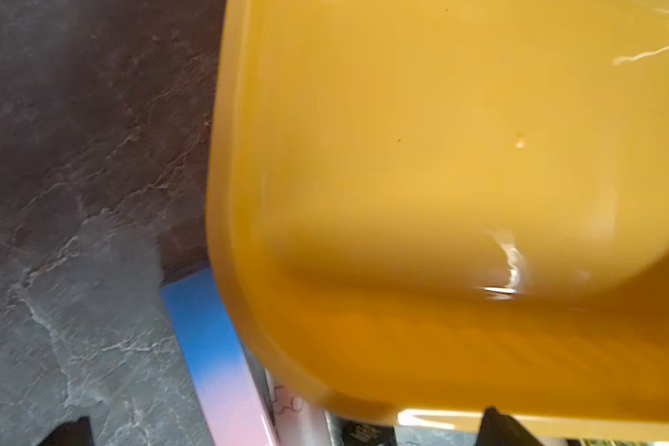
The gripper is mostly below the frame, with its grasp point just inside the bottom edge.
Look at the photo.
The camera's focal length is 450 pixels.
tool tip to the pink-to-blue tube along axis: 4.7 cm.
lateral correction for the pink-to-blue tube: Left.
